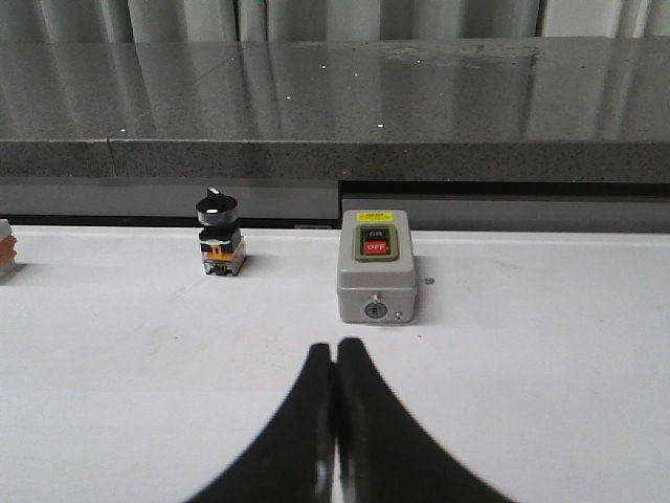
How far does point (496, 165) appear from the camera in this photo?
0.46 m

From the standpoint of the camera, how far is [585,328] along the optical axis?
0.37m

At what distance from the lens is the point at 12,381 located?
0.35 m

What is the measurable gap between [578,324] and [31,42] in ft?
4.04

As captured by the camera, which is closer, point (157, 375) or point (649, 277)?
point (157, 375)

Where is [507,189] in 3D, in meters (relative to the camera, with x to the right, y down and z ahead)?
(0.160, -0.049, 0.490)

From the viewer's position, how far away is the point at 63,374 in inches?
13.93

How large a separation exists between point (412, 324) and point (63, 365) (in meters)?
0.25

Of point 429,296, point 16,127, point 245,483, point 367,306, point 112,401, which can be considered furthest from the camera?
point 16,127

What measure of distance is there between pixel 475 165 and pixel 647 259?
169 millimetres

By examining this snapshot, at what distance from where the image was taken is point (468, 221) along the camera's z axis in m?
0.51

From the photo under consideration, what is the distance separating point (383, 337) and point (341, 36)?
2.842 feet

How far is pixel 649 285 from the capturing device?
1.367 ft

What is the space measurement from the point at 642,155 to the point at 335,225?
28.3cm

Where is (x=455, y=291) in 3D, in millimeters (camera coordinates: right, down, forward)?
(96, 42, 421)

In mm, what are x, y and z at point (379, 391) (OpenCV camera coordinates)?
(7, 26, 89)

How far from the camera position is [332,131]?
50.1 centimetres

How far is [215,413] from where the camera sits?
1.049 feet

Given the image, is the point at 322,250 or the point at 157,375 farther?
the point at 322,250

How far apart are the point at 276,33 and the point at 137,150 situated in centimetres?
65.0

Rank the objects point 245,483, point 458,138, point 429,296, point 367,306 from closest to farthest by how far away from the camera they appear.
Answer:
1. point 245,483
2. point 367,306
3. point 429,296
4. point 458,138

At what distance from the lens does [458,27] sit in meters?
1.06

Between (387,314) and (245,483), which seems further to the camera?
(387,314)
